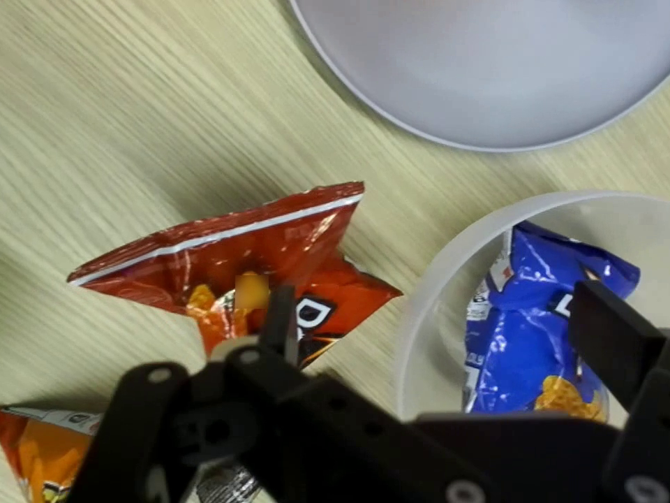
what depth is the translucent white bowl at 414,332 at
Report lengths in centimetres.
Approx. 26.3 cm.
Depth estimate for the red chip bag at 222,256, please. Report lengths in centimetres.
Approx. 21.6 cm.
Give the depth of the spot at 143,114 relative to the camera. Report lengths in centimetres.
Approx. 28.4 cm.
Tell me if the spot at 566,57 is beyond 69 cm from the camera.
No.
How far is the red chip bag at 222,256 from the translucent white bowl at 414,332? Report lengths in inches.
Approx. 4.3 in.
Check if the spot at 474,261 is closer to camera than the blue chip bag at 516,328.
No.
